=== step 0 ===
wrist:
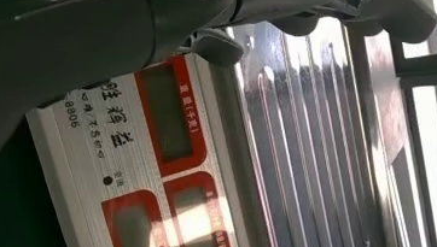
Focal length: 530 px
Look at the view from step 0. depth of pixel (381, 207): 19.5 in.
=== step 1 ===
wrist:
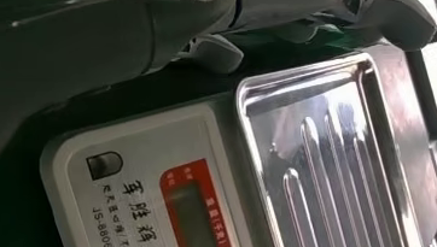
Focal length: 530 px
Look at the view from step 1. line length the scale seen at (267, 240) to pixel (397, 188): 8.4 in.
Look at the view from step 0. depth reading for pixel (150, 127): 11.2 in.
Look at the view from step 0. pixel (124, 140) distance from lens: 11.0 in.
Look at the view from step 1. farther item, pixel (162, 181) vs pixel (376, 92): Pixel (376, 92).
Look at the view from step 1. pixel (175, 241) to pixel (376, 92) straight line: 10.5 in.
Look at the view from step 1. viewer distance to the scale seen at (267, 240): 12.1 in.
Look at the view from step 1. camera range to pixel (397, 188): 18.5 in.
